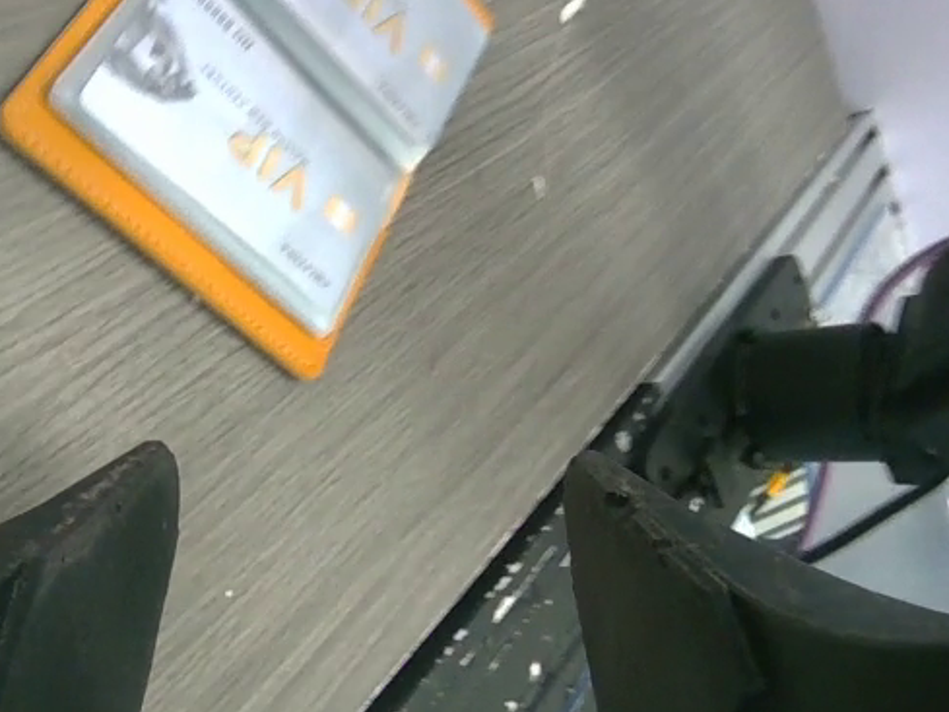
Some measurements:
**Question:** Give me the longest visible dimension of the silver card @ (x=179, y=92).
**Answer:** approx. 9.2 cm

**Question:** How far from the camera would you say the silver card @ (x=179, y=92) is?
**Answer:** approx. 20.9 cm

